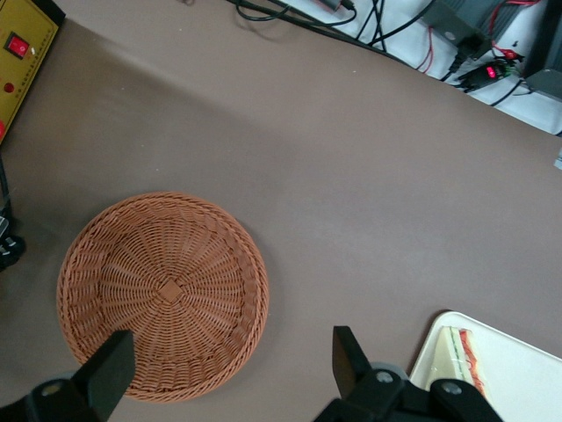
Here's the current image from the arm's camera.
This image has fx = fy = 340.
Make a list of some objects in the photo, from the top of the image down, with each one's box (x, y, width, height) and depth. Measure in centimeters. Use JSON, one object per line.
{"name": "black power adapter", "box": [456, 60, 55, 32], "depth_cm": 54.3}
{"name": "round wicker basket", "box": [57, 193, 212, 210], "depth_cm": 51.6}
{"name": "white tray", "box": [410, 311, 152, 111], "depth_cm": 55.3}
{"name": "sandwich", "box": [426, 326, 64, 76], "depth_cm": 52.8}

